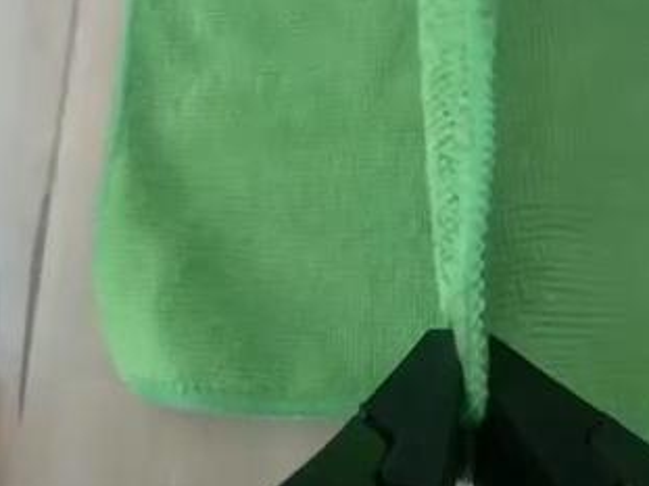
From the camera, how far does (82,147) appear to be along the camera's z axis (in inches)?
8.15

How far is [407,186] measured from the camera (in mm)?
169

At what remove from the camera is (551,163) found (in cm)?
15.6

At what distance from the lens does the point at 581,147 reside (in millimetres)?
155

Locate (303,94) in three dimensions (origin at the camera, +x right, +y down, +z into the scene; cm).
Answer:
(-0.5, -3.9, 18.1)

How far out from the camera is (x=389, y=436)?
0.227 feet

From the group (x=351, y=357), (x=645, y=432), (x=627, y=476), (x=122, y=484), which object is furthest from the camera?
(x=122, y=484)

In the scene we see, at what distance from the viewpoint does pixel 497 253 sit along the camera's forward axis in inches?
6.11

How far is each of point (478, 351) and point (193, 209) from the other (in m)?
0.110

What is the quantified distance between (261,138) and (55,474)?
110mm

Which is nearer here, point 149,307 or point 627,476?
point 627,476

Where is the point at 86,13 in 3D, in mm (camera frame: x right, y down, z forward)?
(-72, -70, 213)

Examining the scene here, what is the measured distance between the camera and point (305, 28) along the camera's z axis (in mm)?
184

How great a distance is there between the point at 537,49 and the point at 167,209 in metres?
0.104

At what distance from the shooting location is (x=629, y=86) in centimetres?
15.3

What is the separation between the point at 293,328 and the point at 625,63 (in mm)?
104

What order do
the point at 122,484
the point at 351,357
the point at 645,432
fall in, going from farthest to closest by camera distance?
the point at 122,484, the point at 351,357, the point at 645,432

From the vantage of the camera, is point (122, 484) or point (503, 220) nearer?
point (503, 220)

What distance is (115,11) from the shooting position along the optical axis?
0.210 m

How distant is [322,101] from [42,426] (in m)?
0.121

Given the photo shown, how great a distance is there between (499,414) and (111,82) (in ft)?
0.551

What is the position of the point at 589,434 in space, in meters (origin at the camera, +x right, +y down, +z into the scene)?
(0.027, 0.020, 0.067)

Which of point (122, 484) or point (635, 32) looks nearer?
point (635, 32)
